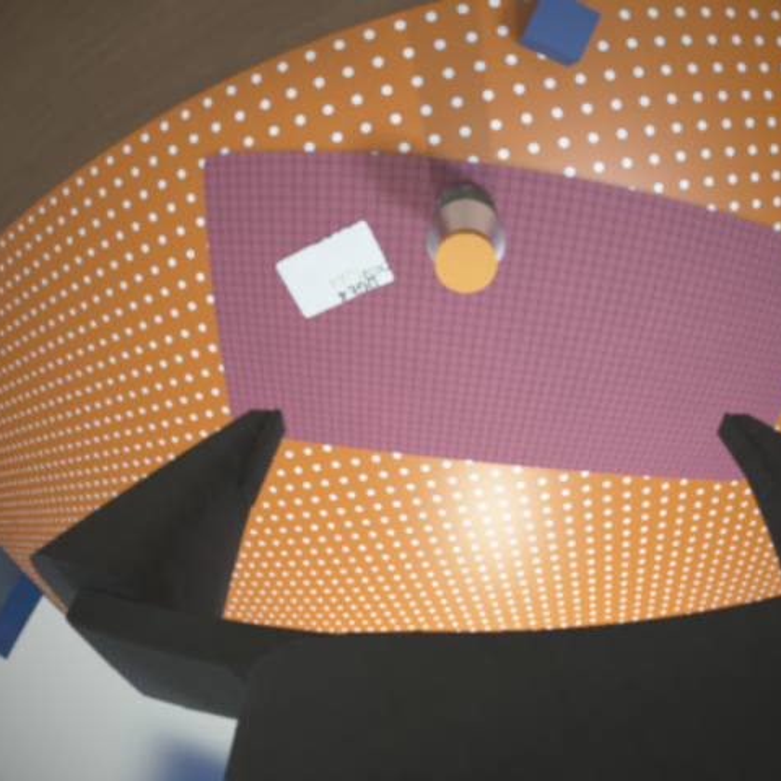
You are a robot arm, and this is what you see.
The straight-line distance between the gripper tips and the card is 30.7 cm.
With respect to the gripper tips, the lateral displacement of the cube is 5.7 cm right.
Ignoring sideways offset, the bottle is ahead of the fingertips along the approach axis by 14.1 cm.
Given point (254, 166) and point (122, 270), the closer one to the gripper is point (254, 166).
In the pointing direction, the distance still to close between the jaws and the cube is 24.0 cm.
Compared with the fingertips, point (150, 179) sits off to the side by 26.9 cm left.
